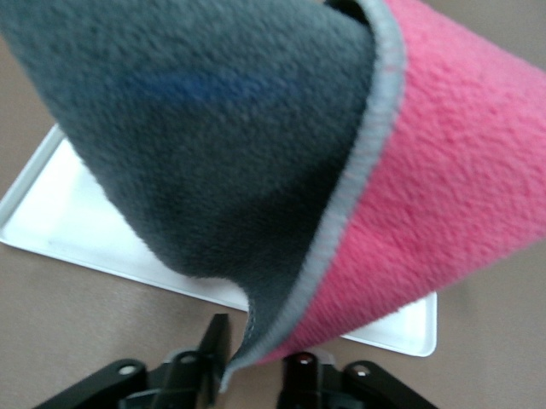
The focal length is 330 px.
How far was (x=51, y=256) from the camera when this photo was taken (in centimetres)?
15.8

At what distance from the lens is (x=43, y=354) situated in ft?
0.478

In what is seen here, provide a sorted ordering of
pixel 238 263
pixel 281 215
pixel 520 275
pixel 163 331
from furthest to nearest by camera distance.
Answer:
pixel 520 275 → pixel 163 331 → pixel 238 263 → pixel 281 215

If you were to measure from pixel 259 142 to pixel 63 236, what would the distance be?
0.142 m

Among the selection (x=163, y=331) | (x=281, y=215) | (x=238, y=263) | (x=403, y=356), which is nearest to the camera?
(x=281, y=215)

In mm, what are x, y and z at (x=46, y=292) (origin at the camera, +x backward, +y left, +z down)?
(-155, 109, 40)

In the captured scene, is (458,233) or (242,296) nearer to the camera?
(458,233)

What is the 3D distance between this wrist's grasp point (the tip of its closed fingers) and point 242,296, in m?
0.020

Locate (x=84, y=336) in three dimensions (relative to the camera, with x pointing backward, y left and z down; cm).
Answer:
(-15.2, 8.9, 6.0)

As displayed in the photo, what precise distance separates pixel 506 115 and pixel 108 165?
79mm

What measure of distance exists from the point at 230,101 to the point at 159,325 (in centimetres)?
13.4

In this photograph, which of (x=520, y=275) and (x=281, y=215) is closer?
(x=281, y=215)

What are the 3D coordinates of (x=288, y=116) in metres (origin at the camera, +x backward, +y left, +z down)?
(-0.065, -0.003, -0.018)

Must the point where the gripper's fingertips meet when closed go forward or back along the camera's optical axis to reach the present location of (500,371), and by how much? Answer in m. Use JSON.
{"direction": "forward", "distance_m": 0.031}

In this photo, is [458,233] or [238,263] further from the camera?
[238,263]

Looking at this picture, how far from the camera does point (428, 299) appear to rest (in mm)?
198

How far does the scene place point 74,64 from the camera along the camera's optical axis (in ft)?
0.199

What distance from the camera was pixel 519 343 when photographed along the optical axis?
20.6cm

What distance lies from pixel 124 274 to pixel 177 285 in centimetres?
2.7

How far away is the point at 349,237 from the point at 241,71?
4.2 centimetres

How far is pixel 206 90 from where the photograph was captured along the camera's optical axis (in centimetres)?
6.3

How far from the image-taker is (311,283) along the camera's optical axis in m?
0.080

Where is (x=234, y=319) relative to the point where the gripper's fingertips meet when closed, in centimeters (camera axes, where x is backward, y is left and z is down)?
(-0.5, 1.1, -0.5)

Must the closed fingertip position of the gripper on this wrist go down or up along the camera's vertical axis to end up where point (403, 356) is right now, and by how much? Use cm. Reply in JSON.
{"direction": "down", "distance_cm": 2.1}

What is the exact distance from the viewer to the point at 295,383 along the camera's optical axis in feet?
0.325

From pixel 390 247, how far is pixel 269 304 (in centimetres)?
4.9

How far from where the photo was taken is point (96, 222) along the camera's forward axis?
17.0 cm
